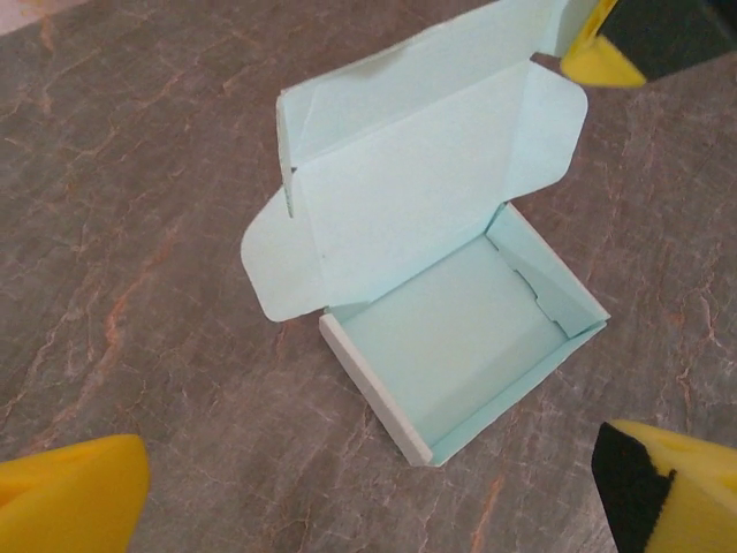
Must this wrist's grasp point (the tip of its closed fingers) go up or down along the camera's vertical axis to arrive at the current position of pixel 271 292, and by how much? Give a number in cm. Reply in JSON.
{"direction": "up", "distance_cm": 2.8}

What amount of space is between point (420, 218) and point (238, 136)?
181 mm

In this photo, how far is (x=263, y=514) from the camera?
0.843 ft

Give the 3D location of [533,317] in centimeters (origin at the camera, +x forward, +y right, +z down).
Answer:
(32.2, 12.2, 2.8)

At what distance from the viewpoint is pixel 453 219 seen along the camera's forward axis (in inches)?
11.15

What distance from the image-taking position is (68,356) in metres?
0.279

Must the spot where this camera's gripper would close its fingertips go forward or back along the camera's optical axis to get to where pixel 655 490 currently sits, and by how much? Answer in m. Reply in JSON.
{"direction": "back", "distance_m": 0.019}

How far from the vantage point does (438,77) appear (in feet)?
0.615

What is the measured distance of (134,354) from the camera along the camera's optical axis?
11.17 inches

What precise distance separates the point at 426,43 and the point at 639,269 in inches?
10.92

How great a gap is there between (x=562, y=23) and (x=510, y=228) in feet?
0.434

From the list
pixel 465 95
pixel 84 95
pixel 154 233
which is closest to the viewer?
pixel 465 95

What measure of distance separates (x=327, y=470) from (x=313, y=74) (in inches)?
12.52

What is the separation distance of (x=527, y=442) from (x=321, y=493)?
13.4 cm

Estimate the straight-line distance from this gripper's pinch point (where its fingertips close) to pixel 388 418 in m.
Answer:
0.170

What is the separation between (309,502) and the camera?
0.262 meters

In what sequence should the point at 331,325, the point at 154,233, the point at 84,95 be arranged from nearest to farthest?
the point at 331,325 < the point at 154,233 < the point at 84,95

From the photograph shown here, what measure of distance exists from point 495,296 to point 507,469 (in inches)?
4.53

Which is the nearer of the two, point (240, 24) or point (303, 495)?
point (303, 495)

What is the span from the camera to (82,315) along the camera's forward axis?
29.0 cm

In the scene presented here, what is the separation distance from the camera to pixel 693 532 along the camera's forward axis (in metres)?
0.067

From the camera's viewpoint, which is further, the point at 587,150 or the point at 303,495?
the point at 587,150

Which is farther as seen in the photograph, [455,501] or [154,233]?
[154,233]

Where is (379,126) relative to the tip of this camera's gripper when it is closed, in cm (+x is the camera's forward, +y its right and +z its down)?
(9.6, 0.6, -9.8)

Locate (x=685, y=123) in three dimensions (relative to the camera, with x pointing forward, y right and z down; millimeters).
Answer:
(421, 303, -144)

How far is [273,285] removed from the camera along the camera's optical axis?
215mm

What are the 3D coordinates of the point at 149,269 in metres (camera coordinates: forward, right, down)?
(0.307, -0.145, -0.006)
